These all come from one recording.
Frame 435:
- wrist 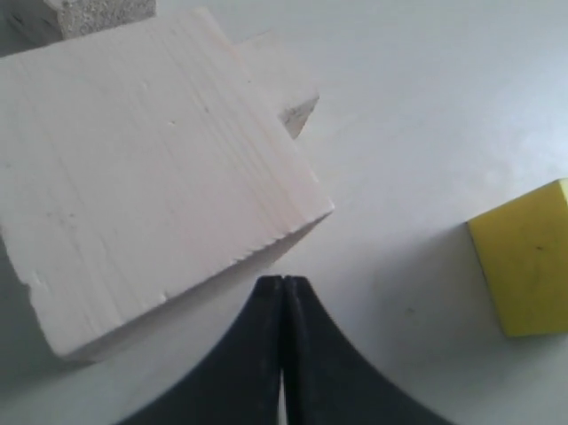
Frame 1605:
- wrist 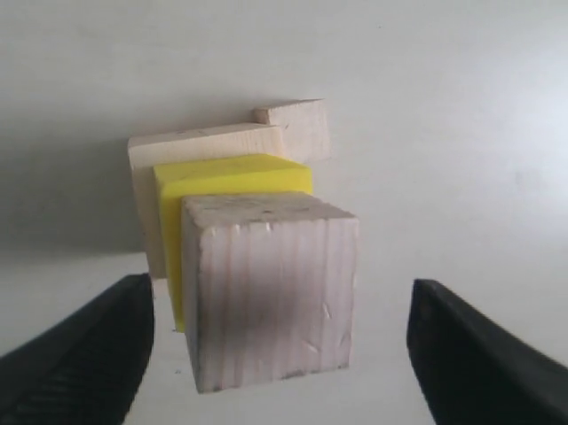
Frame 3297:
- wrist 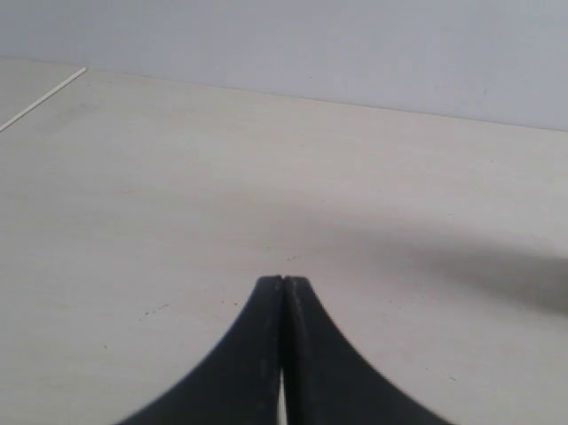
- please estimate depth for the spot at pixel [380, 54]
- 23.1 in from the camera.
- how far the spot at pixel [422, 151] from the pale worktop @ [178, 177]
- I get 11.7 in.
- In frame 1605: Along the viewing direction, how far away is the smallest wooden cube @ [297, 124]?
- About 10.9 in.
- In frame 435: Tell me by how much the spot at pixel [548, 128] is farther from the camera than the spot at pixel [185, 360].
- Looks like 3.8 in.
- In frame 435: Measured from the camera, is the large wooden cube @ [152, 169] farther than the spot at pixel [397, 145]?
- No.
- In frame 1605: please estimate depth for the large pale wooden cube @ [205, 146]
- Estimated at 8.7 in.
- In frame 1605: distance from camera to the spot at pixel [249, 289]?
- Looks like 4.9 in.
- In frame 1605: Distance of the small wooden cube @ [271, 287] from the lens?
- Somewhere near 5.0 in.
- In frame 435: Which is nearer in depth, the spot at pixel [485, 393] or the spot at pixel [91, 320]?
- The spot at pixel [91, 320] is nearer the lens.
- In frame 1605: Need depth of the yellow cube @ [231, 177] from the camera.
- It's about 6.7 in away.
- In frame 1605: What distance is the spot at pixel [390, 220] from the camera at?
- 14.2 in.
